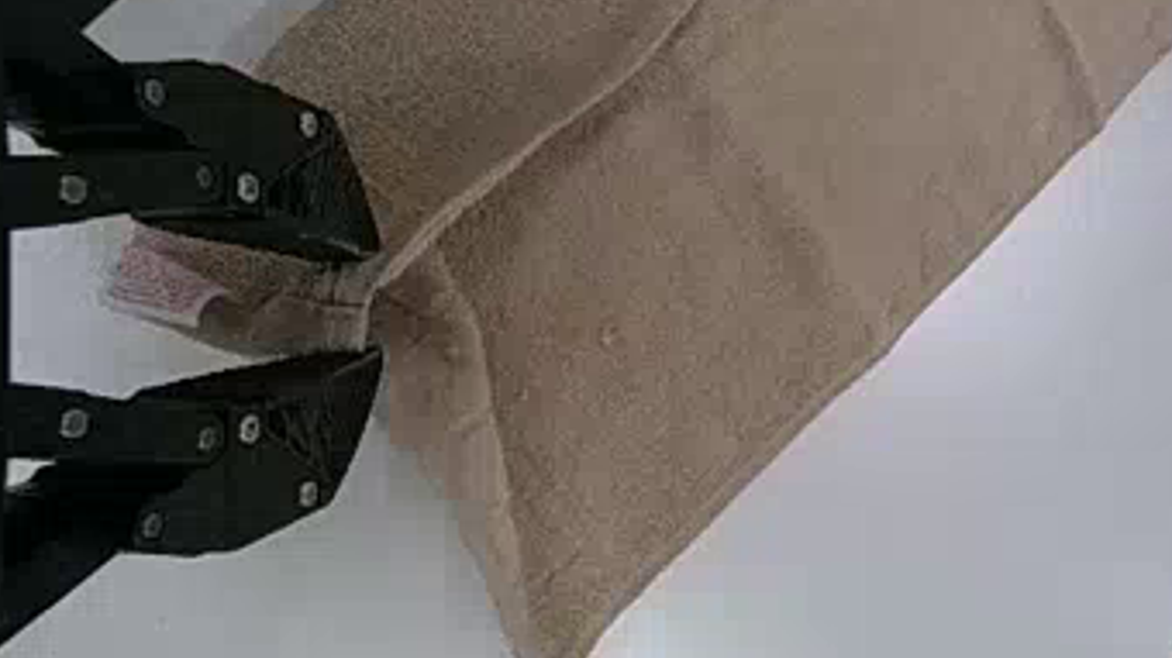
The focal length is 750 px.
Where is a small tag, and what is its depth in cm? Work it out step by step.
Pixel: (153, 291)
Edge pixels: (150, 313), (178, 262)
Size in the image = √((178 - 150)² + (313 - 262)²) = 58 px
Real size ≈ 1.7 cm
Distance from the camera = focal length × real size / size in the image = 750 × 1.7 / 58 = 22.0 cm
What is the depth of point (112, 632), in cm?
21.7
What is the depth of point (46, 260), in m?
0.208
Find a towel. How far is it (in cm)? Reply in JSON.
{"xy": [711, 108], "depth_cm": 29.6}
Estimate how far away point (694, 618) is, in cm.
30.1
